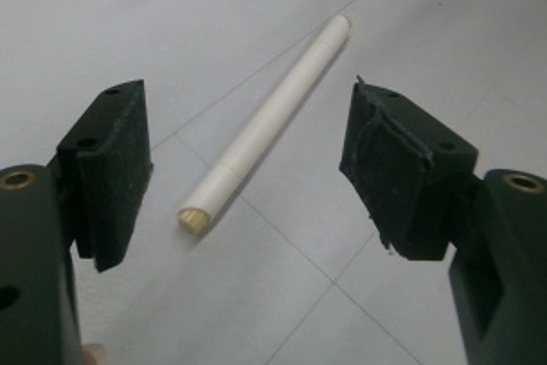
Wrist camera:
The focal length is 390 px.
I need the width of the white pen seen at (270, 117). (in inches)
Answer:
0.5 in.
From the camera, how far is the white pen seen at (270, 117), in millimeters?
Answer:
179 mm.
